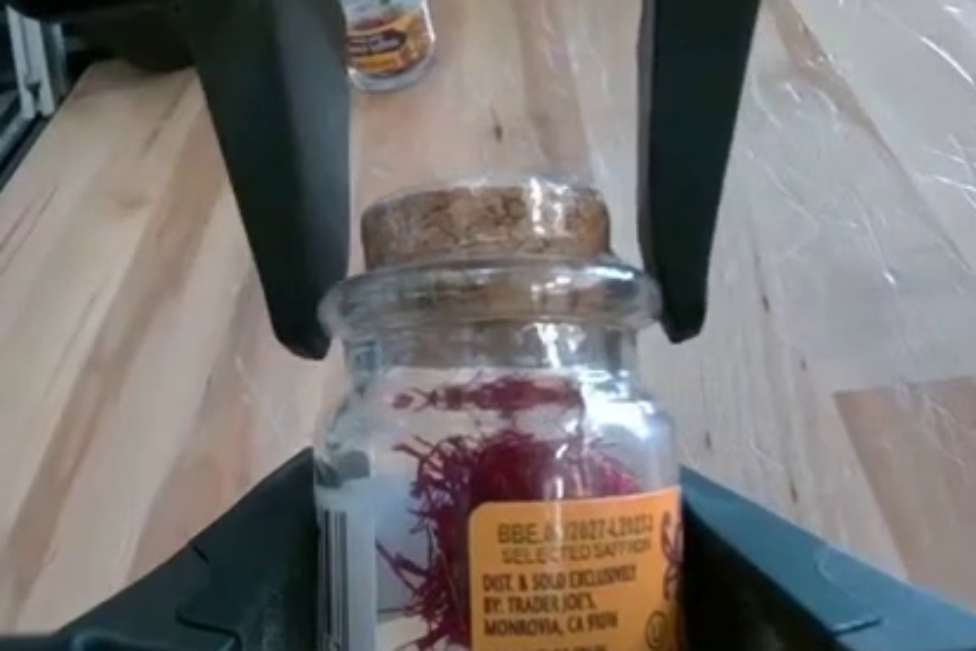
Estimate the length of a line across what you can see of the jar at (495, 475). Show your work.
Real span ~ 3.7 cm
Edges: (316, 478), (677, 473)
Apparent span = sqrt((677 - 316)**2 + (478 - 473)**2) = 361 px
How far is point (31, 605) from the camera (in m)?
0.198
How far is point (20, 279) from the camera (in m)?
0.310
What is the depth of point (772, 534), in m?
0.078
